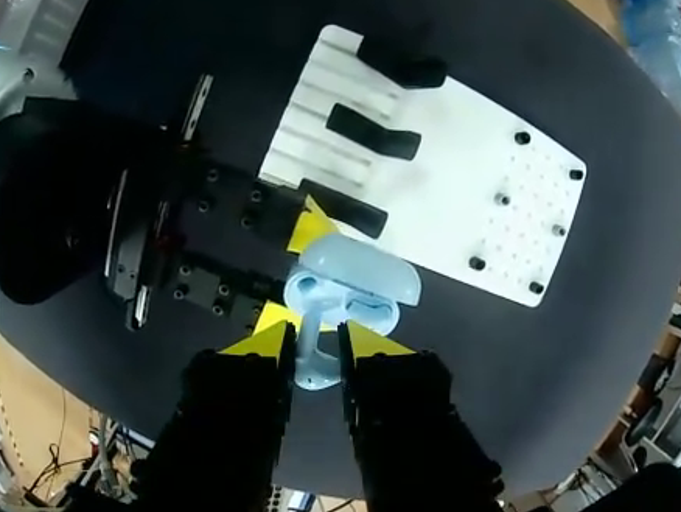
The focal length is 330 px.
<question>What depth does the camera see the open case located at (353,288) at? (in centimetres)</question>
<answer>About 12.3 cm from the camera.</answer>
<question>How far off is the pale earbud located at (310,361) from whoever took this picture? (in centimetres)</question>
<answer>Maybe 10.1 cm.</answer>
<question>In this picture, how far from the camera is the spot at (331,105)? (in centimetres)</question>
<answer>Somewhere near 23.5 cm.</answer>
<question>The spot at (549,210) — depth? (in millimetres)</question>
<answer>That's 271 mm.</answer>
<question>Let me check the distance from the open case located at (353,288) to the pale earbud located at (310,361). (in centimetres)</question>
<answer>Approximately 3.4 cm.</answer>
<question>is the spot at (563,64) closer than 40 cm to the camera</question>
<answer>Yes.</answer>
